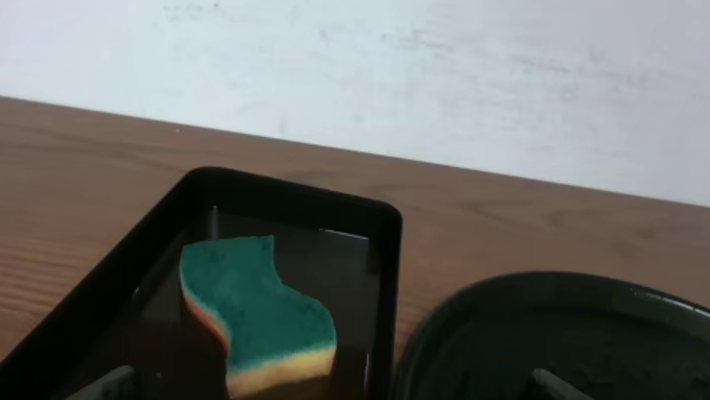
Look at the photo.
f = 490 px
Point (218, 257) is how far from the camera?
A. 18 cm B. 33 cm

B. 33 cm

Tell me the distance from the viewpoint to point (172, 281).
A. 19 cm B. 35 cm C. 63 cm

B. 35 cm

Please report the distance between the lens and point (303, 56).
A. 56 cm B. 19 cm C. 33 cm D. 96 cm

A. 56 cm

